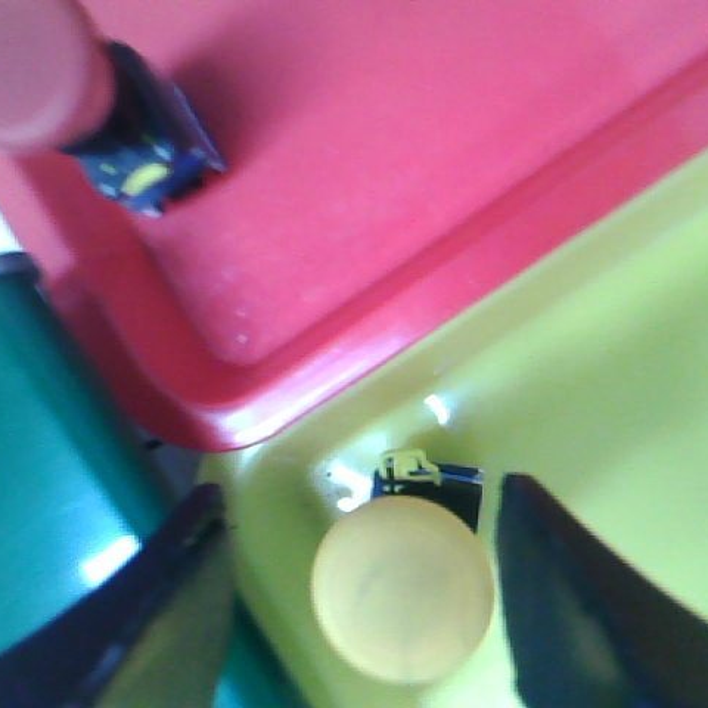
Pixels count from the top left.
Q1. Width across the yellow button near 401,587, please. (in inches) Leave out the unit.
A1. 1.5

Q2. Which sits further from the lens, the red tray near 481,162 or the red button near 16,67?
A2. red tray

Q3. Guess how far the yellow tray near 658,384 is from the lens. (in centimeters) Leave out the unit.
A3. 21.0

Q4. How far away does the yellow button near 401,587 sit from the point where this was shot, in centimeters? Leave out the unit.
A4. 15.0

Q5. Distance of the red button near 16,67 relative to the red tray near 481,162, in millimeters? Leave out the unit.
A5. 126

